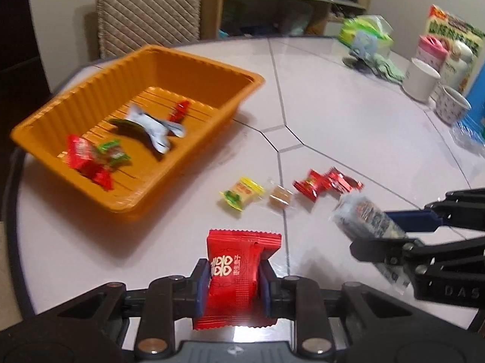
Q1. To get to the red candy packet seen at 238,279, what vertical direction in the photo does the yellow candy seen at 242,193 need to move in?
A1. down

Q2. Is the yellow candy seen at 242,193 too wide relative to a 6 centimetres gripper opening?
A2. no

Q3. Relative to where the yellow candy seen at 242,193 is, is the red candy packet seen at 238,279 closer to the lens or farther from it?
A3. closer

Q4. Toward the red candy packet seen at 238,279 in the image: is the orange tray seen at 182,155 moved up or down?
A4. down

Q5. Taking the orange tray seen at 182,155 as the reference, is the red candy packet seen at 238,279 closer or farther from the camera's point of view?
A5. closer

